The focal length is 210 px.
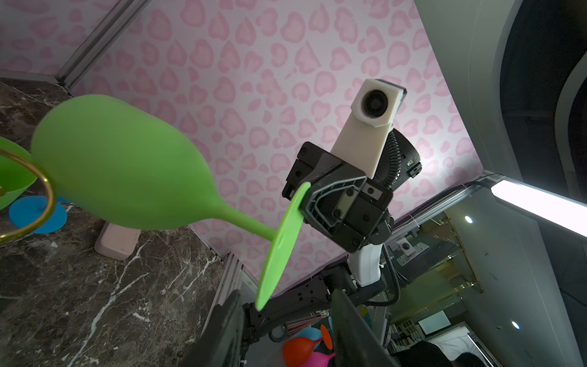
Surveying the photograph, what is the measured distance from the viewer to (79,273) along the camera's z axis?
38.6cm

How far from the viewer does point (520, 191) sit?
0.548 m

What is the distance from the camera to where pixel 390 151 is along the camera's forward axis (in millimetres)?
243

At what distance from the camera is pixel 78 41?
0.546 metres

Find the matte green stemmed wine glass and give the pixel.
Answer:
(121, 172)

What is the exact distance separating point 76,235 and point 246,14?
25.47 inches

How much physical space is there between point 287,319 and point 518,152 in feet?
8.181

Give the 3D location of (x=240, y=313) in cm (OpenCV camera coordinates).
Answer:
(-1.8, 4.9, 8.2)

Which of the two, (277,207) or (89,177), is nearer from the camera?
(89,177)

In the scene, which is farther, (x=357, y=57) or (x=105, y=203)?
(x=357, y=57)

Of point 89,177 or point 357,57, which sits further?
point 357,57

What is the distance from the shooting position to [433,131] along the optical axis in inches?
27.21

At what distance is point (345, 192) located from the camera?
0.189 meters

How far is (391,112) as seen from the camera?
174 mm

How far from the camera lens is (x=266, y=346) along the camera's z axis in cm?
70.7

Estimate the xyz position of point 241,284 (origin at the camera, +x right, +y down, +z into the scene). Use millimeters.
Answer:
(-169, 353, 765)

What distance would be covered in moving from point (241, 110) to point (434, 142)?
66.1cm

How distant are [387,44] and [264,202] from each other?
0.614 m
